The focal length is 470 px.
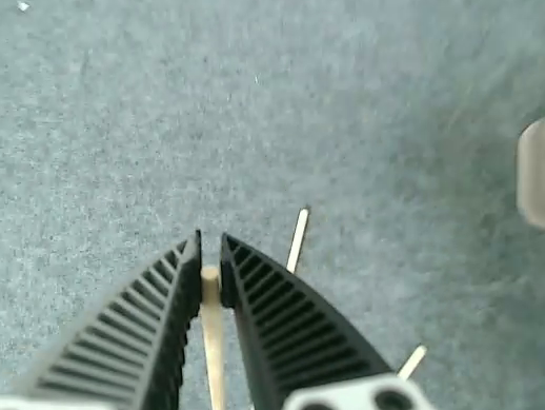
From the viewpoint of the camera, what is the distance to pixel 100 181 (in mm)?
374

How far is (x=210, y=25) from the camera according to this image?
381mm

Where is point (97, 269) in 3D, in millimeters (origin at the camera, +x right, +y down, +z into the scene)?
(-135, 49, 361)

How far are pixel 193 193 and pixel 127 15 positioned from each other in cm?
17.6

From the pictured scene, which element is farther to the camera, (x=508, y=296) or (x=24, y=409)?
(x=508, y=296)

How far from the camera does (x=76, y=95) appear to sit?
0.397m

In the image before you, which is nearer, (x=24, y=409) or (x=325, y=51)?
(x=24, y=409)

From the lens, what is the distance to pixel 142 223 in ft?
1.182

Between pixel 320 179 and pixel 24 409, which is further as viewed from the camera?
pixel 320 179

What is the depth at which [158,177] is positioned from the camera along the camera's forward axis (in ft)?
1.196

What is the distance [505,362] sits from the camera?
0.298m

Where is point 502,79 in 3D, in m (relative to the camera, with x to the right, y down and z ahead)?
(0.154, -0.084, 0.326)

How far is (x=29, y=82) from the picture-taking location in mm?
412

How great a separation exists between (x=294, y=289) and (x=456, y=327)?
9.25 inches

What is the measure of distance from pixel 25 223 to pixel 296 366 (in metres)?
0.359

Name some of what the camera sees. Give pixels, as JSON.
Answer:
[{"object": "wooden chopstick", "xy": [214, 344]}]

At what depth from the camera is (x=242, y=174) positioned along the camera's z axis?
35.1 cm
